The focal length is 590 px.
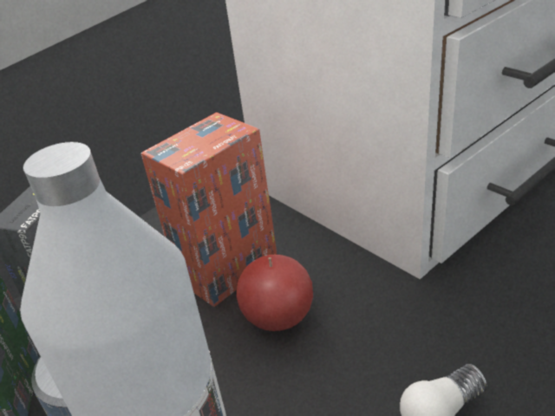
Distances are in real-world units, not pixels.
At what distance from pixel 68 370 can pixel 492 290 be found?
1.448 ft

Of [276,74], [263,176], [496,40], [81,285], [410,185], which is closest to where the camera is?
[81,285]

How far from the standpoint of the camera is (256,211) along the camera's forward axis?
0.611m

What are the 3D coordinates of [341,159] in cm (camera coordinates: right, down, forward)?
(6.8, -5.2, 62.2)

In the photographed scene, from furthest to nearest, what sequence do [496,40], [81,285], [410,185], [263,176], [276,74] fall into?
1. [276,74]
2. [263,176]
3. [410,185]
4. [496,40]
5. [81,285]

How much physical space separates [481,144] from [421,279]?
152 millimetres

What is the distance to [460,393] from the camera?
468mm

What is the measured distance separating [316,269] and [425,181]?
6.59 inches

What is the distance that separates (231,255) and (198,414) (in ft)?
0.895

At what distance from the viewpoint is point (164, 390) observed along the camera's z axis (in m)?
0.313

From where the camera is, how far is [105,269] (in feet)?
0.906

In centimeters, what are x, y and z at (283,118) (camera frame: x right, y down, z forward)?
(0.6, -10.2, 66.6)

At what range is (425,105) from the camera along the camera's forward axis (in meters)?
0.502

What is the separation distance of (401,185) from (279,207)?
0.212 metres

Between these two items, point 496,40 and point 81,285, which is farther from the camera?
point 496,40

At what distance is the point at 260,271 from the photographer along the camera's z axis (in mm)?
553

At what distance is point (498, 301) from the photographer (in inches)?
22.92

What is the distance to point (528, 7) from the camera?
52.6cm

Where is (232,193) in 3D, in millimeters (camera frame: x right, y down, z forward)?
(-44, -14, 574)

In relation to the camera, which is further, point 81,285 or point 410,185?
point 410,185

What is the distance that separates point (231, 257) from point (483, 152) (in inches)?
10.81

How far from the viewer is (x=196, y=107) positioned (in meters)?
2.713
